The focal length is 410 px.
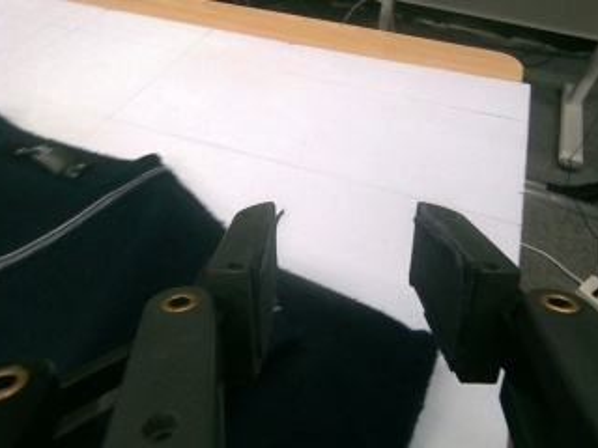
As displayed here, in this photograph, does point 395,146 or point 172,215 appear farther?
point 395,146

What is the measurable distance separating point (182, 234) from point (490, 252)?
0.548 feet

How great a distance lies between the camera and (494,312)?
72 mm

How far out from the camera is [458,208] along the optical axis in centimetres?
23.4

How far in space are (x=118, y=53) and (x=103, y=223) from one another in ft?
0.684

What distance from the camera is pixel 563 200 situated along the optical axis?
1.134 metres

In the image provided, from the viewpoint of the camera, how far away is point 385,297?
0.197 metres

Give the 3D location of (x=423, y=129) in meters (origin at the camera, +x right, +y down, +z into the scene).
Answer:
(0.087, -0.066, 0.280)

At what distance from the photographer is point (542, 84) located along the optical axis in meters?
1.512

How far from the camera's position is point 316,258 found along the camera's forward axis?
21.3cm

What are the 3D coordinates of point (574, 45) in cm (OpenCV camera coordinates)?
(109.1, -70.7, 155.6)

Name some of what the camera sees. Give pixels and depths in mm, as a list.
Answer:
- sweater (38,252): 205 mm

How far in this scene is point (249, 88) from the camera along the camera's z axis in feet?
1.037

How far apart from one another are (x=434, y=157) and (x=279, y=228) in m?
0.115

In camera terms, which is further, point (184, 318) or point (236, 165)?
point (236, 165)

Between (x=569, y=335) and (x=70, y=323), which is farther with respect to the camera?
(x=70, y=323)

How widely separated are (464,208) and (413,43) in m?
0.236

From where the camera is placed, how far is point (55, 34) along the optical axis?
14.82 inches
